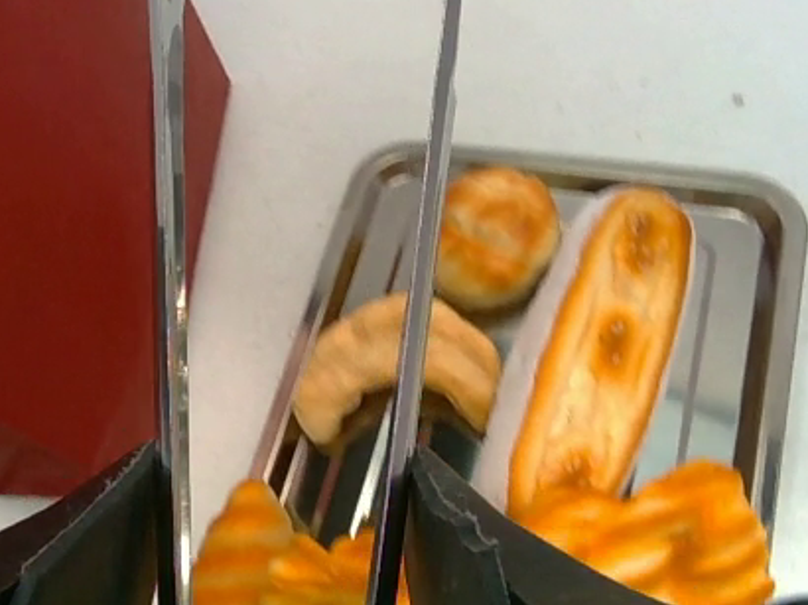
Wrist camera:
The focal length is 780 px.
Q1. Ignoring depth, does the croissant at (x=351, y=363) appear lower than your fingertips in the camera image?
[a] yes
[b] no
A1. b

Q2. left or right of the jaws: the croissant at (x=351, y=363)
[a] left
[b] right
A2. b

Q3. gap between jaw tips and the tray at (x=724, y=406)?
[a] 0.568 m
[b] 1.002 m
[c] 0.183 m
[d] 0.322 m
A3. d

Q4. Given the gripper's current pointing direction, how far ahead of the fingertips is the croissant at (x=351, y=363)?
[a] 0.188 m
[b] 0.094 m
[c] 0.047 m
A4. a

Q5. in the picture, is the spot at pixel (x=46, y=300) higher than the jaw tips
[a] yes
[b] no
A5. a

